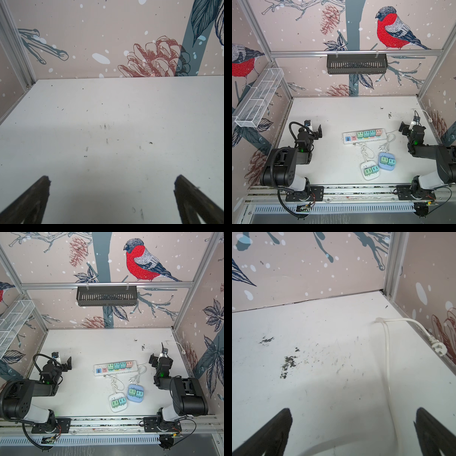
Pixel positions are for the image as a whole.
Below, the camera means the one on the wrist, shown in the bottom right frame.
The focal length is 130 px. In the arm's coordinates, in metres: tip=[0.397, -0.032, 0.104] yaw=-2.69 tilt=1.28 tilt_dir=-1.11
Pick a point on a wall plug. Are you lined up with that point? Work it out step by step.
Wall plug: pixel (439, 348)
Spot straight below the gripper: (353, 441)
Offset right in the image ≈ 0.199 m
Offset up in the image ≈ 0.165 m
Image right, in the arm's axes = (cos(yaw), sin(yaw)) = (cos(-2.69), sin(-2.69)) = (-0.900, -0.436)
Image up, in the arm's axes = (-sin(yaw), cos(yaw)) = (0.436, -0.900)
Move = offset right * image right + offset up * image up = 0.199 * (-0.900, -0.436) + 0.165 * (0.436, -0.900) = (-0.107, -0.235) m
Goal = tip + move = (0.397, -0.032) + (-0.107, -0.235) = (0.290, -0.267) m
Length of the move = sqrt((-0.107)^2 + (-0.235)^2) = 0.258 m
Lined up (within 0.02 m)? 0.258 >= 0.02, so no
